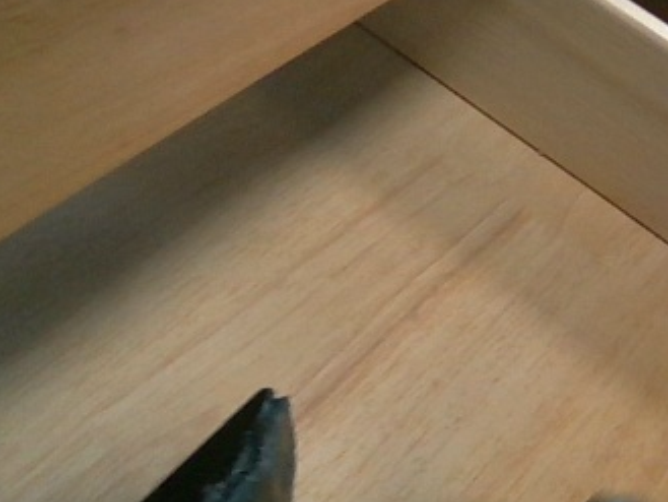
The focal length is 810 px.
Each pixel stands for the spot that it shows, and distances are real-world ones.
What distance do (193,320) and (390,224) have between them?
75mm

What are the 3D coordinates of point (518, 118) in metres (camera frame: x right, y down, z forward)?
(0.072, -0.051, 0.308)

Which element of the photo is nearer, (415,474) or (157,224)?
(415,474)

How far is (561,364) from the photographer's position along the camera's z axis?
259mm

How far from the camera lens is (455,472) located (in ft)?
0.766

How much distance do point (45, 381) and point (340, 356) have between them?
0.083 metres

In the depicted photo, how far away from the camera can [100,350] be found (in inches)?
9.60

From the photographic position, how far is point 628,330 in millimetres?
270

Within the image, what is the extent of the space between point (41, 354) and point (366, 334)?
9.4cm

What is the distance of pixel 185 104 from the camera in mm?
138

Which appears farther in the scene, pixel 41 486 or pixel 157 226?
pixel 157 226

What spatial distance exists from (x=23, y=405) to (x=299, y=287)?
0.085m

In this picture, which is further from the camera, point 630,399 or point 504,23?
point 504,23

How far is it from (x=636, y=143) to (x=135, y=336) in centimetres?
17.9

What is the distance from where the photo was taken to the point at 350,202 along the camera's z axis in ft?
0.939

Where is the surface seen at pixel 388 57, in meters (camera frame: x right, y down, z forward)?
(0.023, -0.078, 0.330)

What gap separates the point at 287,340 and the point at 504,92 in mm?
130

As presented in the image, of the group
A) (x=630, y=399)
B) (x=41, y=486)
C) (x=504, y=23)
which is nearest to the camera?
(x=41, y=486)

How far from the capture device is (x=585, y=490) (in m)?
0.235

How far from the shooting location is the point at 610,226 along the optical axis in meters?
0.295

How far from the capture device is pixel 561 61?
278 millimetres

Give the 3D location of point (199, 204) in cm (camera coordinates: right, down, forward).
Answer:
(-4.4, -1.5, 27.7)

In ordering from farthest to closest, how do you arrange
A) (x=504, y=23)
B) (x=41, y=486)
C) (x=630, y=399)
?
1. (x=504, y=23)
2. (x=630, y=399)
3. (x=41, y=486)
